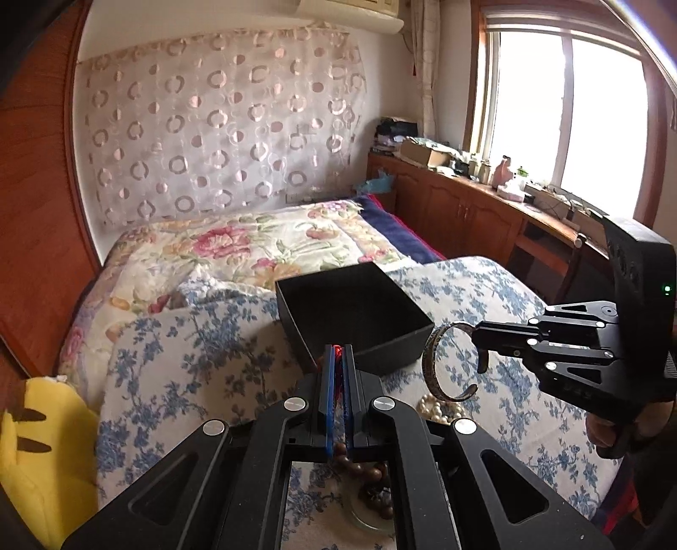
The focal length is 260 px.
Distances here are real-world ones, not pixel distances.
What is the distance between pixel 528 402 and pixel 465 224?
1424mm

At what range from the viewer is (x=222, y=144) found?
1.573 m

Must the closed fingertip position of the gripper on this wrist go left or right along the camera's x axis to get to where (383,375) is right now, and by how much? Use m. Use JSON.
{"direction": "right", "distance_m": 0.048}

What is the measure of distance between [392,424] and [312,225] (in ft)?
3.988

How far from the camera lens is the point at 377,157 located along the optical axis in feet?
6.637

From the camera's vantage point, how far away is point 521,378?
250mm

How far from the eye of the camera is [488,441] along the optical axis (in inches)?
2.17

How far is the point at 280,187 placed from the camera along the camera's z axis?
6.492 feet

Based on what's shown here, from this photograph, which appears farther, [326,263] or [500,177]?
[500,177]

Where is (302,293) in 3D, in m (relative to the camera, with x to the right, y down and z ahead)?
(-0.041, 0.007, 0.302)

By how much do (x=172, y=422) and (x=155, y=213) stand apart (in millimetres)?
2023

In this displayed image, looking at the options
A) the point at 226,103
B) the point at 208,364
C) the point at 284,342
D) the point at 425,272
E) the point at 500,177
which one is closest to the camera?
the point at 208,364

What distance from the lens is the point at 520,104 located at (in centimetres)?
116.6

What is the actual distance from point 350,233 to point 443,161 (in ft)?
3.376

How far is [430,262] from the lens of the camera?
1017 millimetres

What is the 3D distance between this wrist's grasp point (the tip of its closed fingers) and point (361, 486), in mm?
126

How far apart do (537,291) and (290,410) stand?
185.7 cm

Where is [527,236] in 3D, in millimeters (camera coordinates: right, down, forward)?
(975, -264, 1066)

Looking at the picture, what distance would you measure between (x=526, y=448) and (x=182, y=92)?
2.252m

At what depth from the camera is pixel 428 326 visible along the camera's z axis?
0.241 m

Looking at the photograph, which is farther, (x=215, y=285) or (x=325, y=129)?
(x=325, y=129)

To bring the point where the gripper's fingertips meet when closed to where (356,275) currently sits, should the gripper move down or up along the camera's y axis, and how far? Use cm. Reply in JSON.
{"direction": "up", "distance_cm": 5.1}

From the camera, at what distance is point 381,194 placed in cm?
185.8

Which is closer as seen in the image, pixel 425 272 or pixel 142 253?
pixel 425 272

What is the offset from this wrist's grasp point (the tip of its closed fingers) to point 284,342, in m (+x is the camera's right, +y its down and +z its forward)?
(-0.061, 0.027, 0.157)

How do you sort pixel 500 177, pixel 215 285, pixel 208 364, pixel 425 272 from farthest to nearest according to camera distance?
pixel 500 177
pixel 215 285
pixel 425 272
pixel 208 364

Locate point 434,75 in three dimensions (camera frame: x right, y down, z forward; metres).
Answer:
(0.790, -1.748, 1.499)
